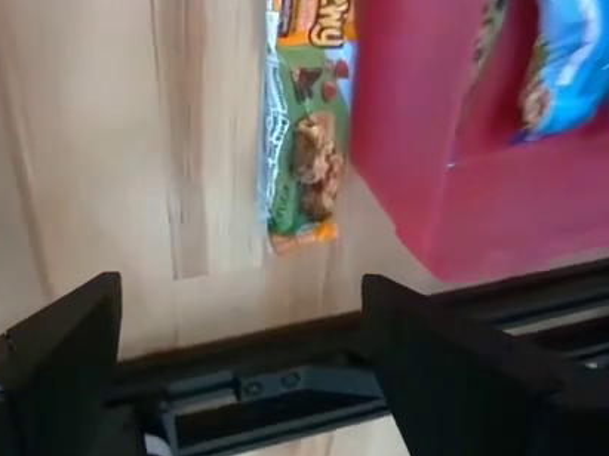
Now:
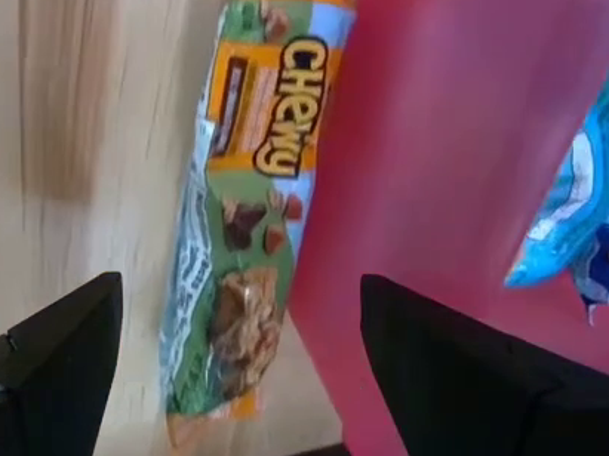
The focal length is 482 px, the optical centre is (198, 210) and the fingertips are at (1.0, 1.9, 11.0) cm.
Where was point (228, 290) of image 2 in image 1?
[301, 134]
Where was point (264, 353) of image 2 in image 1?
[333, 181]
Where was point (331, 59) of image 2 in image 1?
out of view
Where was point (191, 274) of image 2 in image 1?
[275, 132]
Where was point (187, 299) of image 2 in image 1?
[274, 149]
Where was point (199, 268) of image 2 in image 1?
[280, 126]
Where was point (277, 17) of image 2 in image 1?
out of view
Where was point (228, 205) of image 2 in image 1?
[294, 70]
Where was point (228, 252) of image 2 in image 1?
[298, 104]
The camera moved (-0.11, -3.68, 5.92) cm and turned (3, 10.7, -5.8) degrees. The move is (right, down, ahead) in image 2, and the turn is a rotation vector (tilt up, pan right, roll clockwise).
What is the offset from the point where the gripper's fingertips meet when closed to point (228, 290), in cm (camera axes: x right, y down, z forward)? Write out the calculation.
Match in image 1: (301, 134)
Lens distortion: small
Without the rotation = (301, 134) rotated by (-3, -10.7, 5.8) degrees = (215, 167)
Shift in y = 167 - 290 = -123 px
Pixels from centre = 167 - 210 = -43 px
Depth = (focal length * move down - pixels from centre * move ahead) / shift = (482 * (-3.68) - (-43) * 5.92) / (-123) = (-1773.76 - (-254.56)) / (-123) = -1519.2 / (-123) = 12.4 cm
Right of the camera = (x - centre x) * depth / focal length = (228 - 198) * 12.4 / 482 = 0.8 cm
Down from the camera = (y - centre y) * depth / focal length = (290 - 210) * 12.4 / 482 = 2.1 cm
Offset = (right, down, depth) - fingertips = (0.8, 2.1, 12.4) - (1.0, 1.9, 11.0) = (-0.2, 0.2, 1.4) cm
If I closed now, would that point be between the fingertips? maybe
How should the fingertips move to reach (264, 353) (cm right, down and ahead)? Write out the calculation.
Match in image 1: (333, 181)
Lens distortion: small
Without the rotation = (333, 181) rotated by (-3, -10.7, 5.8) degrees = (241, 216)
Shift in y = 216 - 353 = -137 px
Pixels from centre = 216 - 210 = 6 px
Depth = (focal length * move down - pixels from centre * move ahead) / shift = (482 * (-3.68) - 6 * 5.92) / (-137) = (-1773.76 - 35.52) / (-137) = -1809.28 / (-137) = 13.2 cm
Right of the camera = (x - centre x) * depth / focal length = (264 - 198) * 13.2 / 482 = 1.8 cm
Down from the camera = (y - centre y) * depth / focal length = (353 - 210) * 13.2 / 482 = 3.9 cm
Offset = (right, down, depth) - fingertips = (1.8, 3.9, 13.2) - (1.0, 1.9, 11.0) = (0.8, 2.0, 2.2) cm
If I closed now, would that point be between the fingertips? no
